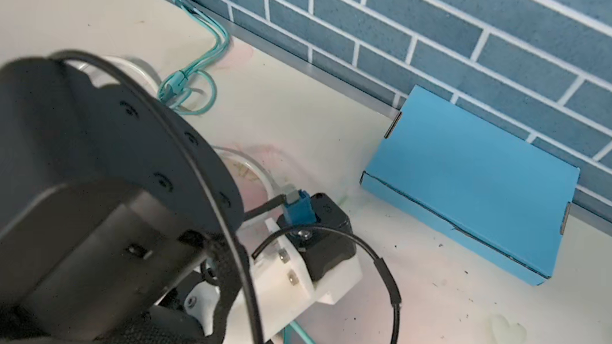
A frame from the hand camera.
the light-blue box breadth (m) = 0.133
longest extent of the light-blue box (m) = 0.199
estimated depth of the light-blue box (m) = 0.397
